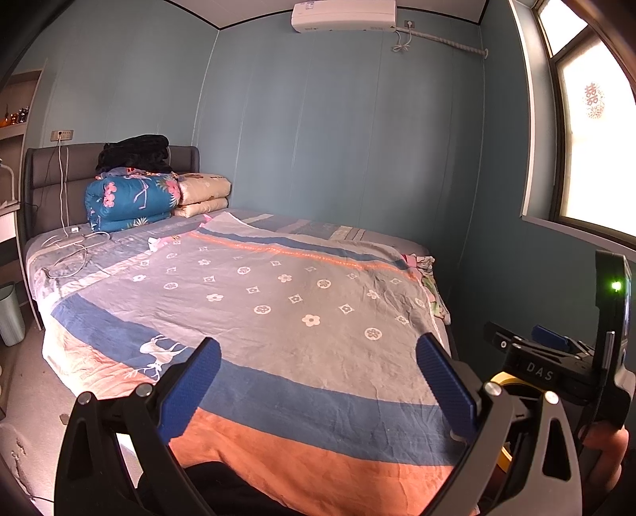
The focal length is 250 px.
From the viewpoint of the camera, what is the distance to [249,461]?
0.23m

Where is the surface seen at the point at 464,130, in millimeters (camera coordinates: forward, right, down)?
(1384, 1113, -1056)

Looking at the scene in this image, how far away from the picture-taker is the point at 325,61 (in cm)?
152.4

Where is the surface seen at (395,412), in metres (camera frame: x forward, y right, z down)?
(0.351, 0.132, 0.245)

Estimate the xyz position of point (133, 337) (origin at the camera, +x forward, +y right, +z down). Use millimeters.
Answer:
(405, -401, 149)

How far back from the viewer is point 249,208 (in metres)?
2.18

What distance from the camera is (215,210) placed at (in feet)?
6.47

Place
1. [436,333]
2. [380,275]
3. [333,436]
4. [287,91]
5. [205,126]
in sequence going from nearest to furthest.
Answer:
[333,436], [436,333], [380,275], [287,91], [205,126]

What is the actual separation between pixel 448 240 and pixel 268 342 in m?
1.67

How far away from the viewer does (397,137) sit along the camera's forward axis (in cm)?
158.7

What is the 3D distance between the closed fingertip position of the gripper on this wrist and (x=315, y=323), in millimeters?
492

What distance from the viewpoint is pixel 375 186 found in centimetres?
176.8

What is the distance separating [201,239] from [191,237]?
0.05m

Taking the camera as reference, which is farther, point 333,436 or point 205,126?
point 205,126

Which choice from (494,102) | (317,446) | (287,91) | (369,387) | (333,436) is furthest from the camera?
(287,91)

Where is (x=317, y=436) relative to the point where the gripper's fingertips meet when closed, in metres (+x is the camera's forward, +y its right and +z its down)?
(0.168, -0.001, 0.211)

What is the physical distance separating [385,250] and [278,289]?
562 millimetres

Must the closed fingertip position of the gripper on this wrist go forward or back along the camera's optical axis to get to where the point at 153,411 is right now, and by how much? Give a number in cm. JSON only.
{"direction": "back", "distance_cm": 7.1}

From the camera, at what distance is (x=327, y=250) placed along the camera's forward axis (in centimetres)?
107.5

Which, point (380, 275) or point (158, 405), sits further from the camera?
point (380, 275)

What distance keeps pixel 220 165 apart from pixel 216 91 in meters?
0.88

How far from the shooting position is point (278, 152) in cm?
193.0

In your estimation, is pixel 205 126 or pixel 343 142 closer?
pixel 343 142

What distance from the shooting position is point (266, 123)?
1.88 meters

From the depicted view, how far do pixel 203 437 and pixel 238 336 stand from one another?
27.4 centimetres

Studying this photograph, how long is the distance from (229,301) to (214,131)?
7.293 feet

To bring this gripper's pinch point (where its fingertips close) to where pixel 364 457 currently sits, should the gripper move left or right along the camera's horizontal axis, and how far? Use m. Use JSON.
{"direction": "right", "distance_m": 0.066}
